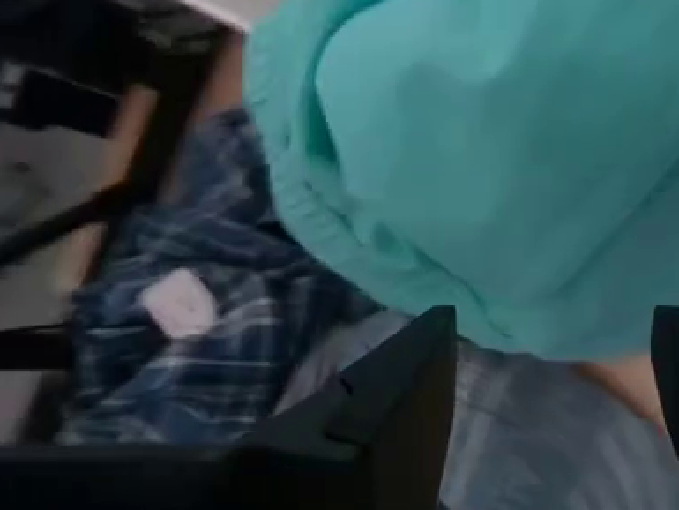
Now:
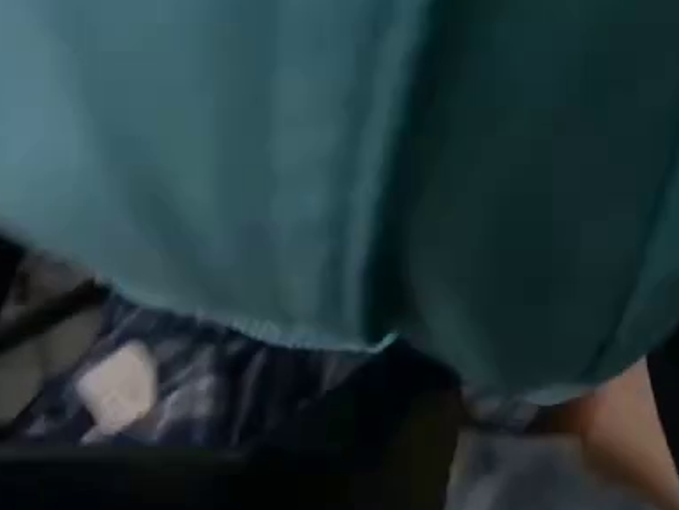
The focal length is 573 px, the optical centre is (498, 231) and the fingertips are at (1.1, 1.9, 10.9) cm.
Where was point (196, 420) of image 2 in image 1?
[264, 326]
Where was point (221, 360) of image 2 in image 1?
[272, 285]
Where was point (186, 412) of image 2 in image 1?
[255, 321]
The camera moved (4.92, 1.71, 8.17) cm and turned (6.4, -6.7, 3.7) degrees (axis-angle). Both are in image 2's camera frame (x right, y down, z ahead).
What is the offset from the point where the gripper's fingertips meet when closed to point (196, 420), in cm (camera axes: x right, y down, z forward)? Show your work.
Same point in image 1: (264, 326)
Lens distortion: small
Corrected for the turn = (264, 326) rotated by (-6.4, 6.7, -3.7) degrees = (342, 401)
Shift in x = 342 - 196 = 146 px
Pixels from centre = 342 - 498 = -156 px
Depth = (focal length × move right - pixels from centre × move ahead) / shift = (573 × 4.92 - (-156) × 8.17) / 146 = (2819.16 - (-1274.52)) / 146 = 4093.68 / 146 = 28.0 cm
Right of the camera ≈ -14.9 cm
Down from the camera ≈ 9.4 cm
Offset = (right, down, depth) - fingertips = (-14.9, 9.4, 28.0) - (1.1, 1.9, 10.9) = (-16.0, 7.5, 17.1) cm
Between the fingers? no
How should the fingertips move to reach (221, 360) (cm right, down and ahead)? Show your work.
Same point in image 1: (272, 285)
Lens distortion: small
Corrected for the turn = (272, 285) rotated by (-6.4, 6.7, -3.7) degrees = (349, 359)
Shift in x = 349 - 221 = 128 px
Pixels from centre = 349 - 498 = -149 px
Depth = (focal length × move right - pixels from centre × move ahead) / shift = (573 × 4.92 - (-149) × 8.17) / 128 = (2819.16 - (-1217.33)) / 128 = 4036.49 / 128 = 31.5 cm
Right of the camera ≈ -15.4 cm
Down from the camera ≈ 7.2 cm
Offset = (right, down, depth) - fingertips = (-15.4, 7.2, 31.5) - (1.1, 1.9, 10.9) = (-16.5, 5.3, 20.6) cm
Between the fingers? no
